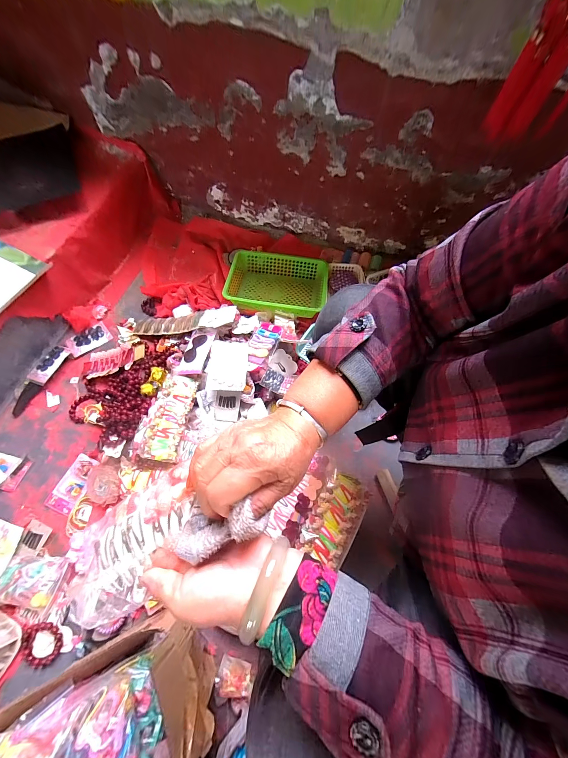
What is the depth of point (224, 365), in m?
0.73
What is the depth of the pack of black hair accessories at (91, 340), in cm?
89.9
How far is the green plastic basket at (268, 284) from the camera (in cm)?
94.6
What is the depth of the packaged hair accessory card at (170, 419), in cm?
71.0
